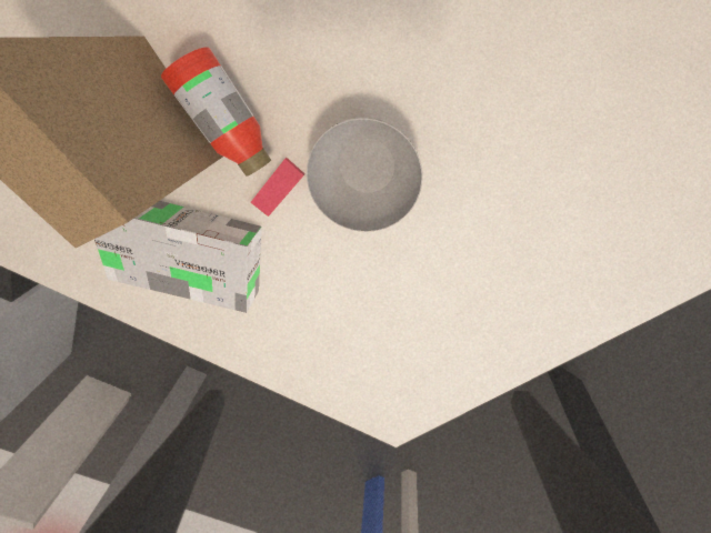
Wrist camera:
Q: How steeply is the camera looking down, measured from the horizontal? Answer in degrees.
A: 53°
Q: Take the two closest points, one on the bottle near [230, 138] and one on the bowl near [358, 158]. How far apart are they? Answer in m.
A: 0.042 m
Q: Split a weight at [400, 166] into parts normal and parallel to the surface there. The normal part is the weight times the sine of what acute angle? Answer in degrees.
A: 51°
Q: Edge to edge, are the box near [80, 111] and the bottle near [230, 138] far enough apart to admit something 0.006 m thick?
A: yes
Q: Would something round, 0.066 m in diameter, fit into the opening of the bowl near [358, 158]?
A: yes
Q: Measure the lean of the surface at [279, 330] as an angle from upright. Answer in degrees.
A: 90°
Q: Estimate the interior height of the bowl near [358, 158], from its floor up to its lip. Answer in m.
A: 0.038 m
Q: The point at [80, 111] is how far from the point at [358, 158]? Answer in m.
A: 0.212 m
